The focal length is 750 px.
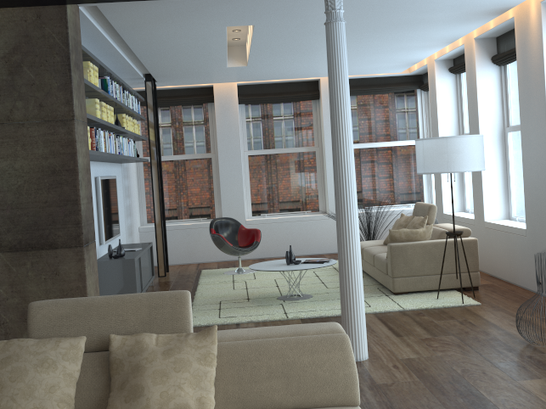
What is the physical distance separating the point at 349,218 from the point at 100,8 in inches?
112

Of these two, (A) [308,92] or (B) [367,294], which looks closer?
(B) [367,294]

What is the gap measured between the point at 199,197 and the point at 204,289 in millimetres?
3605

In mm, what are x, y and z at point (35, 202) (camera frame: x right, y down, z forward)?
(-1867, -17, 5915)

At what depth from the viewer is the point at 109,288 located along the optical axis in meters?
8.56

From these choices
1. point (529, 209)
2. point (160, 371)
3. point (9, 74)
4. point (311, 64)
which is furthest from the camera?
point (311, 64)

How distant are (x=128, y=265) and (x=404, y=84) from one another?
661 cm

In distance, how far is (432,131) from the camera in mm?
11707

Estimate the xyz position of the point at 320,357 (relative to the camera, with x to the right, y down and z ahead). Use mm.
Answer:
(226, 729, 3598)

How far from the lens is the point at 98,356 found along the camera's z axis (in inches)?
142

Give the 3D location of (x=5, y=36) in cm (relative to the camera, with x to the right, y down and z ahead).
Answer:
(-208, -131, 585)

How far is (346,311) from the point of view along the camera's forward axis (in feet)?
19.0

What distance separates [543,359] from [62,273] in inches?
146

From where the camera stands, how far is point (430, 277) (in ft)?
27.7

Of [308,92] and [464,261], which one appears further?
[308,92]

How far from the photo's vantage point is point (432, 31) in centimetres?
877

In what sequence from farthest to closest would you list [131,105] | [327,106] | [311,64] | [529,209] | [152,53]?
[327,106], [311,64], [131,105], [152,53], [529,209]

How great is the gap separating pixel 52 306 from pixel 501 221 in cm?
690

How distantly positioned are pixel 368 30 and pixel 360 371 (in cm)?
430

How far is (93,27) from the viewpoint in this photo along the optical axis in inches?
286

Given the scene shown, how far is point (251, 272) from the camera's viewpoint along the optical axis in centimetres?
1101

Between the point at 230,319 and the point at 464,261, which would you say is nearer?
the point at 230,319

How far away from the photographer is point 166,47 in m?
8.64
